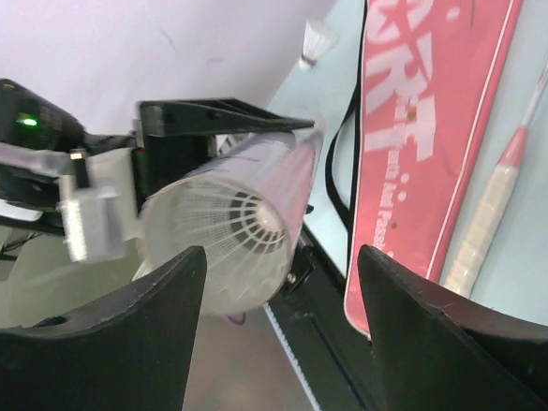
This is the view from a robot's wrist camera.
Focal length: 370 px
### Please tell me the depth of the point at [341, 194] as seen from the camera. Measure in centimetres.
About 54.4cm.

### In this picture, how far from the camera is the point at [396, 146], in centimetres?
About 48.5cm from the camera.

### Check whether the point at [289, 41] lies at a greater depth than the point at [207, 110].
yes

### Estimate how far from the lens the point at [403, 397] is. Measure in centimetres.
About 9.4cm from the camera.

### Tell me the distance from the viewpoint to the point at [448, 35]. Measure in centimetres.
Around 46.0cm.

### For the log: distance between the point at [403, 397] and the point at [341, 194], in centimetres?
Just about 46.0cm.

### distance from the point at [207, 110] to the point at [289, 41], in centimetres?
They're about 57.5cm apart.

